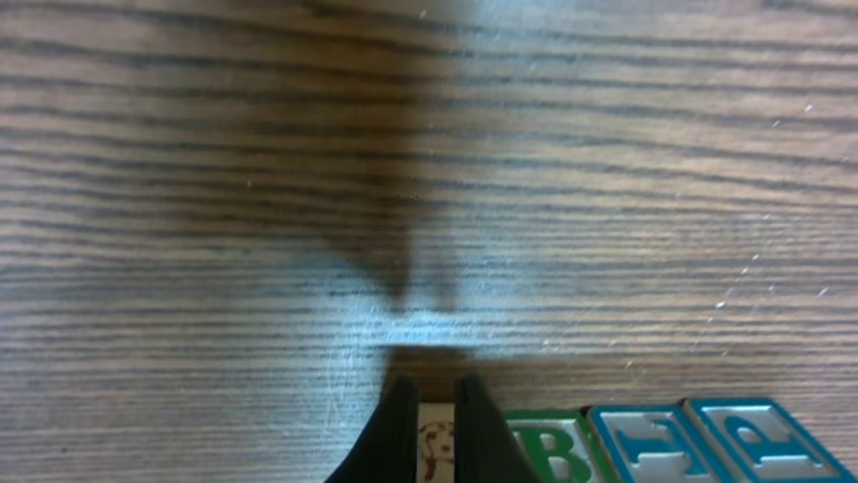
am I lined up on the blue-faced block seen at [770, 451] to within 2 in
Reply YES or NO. NO
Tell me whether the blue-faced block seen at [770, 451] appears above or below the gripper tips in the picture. below
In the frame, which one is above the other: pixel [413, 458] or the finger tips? the finger tips
